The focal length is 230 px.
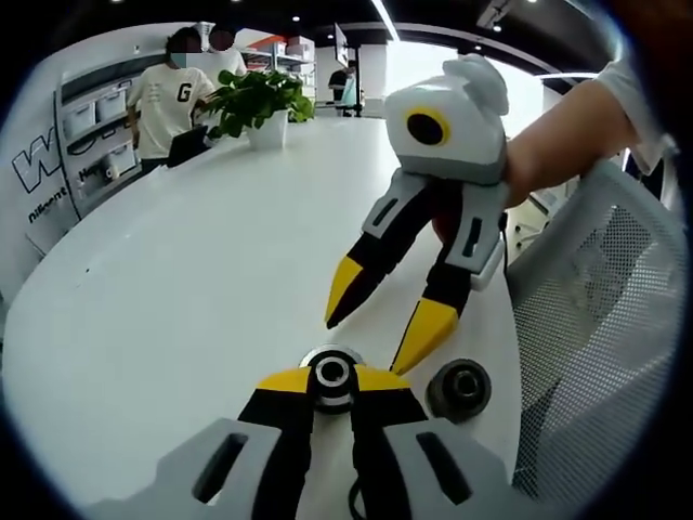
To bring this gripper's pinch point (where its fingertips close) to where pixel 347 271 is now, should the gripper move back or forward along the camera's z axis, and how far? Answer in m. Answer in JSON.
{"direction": "forward", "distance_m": 0.037}

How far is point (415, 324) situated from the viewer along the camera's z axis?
0.375ft

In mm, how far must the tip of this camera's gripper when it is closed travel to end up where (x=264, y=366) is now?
65

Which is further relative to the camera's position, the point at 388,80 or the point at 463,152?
the point at 388,80

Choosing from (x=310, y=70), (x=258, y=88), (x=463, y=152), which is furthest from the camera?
(x=310, y=70)

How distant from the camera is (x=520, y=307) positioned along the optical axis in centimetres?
18.4

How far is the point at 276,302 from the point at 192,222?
0.774 feet

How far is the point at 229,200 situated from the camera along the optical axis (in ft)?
1.152

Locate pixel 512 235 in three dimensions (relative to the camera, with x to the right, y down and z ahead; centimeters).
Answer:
(142.3, -24.1, 154.0)

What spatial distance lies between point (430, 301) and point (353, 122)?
139.9 centimetres

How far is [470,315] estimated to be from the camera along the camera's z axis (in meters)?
0.173

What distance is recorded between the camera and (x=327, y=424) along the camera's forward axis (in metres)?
0.113

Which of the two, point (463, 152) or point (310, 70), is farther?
point (310, 70)

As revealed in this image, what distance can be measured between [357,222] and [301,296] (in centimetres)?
13.3

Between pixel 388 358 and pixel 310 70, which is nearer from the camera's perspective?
pixel 388 358

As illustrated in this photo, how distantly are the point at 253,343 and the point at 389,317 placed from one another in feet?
0.348

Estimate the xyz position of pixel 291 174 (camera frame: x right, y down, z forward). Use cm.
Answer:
(-10.5, -18.1, 43.3)

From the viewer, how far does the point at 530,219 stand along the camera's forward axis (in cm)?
176.3

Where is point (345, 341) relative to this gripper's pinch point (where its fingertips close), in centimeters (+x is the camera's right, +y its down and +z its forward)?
(-0.2, -0.3, 4.4)

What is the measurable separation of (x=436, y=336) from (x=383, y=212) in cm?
9.3

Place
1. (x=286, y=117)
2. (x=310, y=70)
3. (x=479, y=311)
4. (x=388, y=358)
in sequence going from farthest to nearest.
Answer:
(x=310, y=70) > (x=286, y=117) > (x=479, y=311) > (x=388, y=358)

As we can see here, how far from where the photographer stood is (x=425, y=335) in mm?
109

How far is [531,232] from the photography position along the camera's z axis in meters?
1.568

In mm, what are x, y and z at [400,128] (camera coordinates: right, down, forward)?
(34, -82, 119)

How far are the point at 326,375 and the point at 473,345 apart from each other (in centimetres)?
11.6

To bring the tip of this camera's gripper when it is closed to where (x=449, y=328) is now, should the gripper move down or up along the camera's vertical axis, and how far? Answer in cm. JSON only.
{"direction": "up", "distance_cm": 2.5}

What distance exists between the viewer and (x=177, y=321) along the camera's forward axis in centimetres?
16.4
